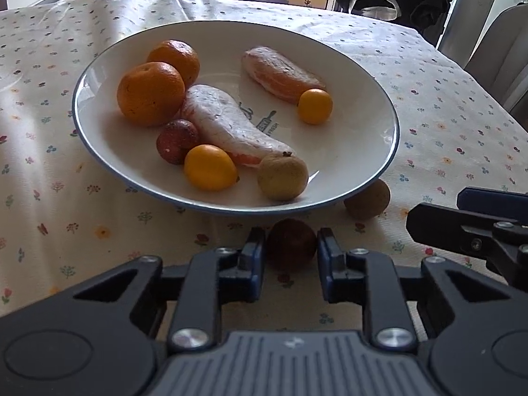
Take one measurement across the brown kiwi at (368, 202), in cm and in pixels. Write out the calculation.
Real size ≈ 2.8 cm
Opposite edges: (349, 215), (389, 190)
Apparent size = √((389 - 349)² + (215 - 190)²) = 47 px
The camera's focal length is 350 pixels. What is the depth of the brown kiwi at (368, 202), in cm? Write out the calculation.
Depth = focal length · real size / apparent size = 350 · 2.8 / 47 = 20.9 cm
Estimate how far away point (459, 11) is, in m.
1.141
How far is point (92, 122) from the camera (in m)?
0.175
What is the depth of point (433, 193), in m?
0.233
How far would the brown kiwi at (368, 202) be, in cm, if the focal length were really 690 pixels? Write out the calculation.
Depth = focal length · real size / apparent size = 690 · 2.8 / 47 = 41.1 cm
